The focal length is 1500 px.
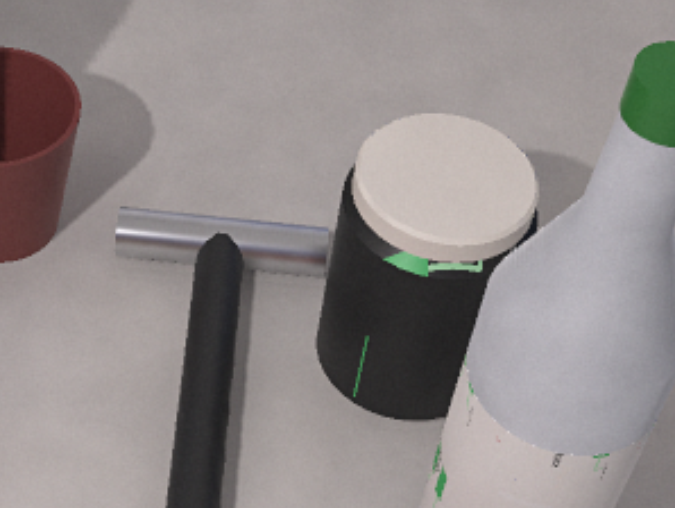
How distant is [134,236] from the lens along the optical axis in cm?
77.6

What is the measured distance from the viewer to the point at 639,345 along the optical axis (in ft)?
1.72

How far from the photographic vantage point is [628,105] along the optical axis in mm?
475

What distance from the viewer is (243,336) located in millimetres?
768

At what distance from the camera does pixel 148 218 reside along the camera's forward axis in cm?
77.9

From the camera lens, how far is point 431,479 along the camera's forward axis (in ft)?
2.09
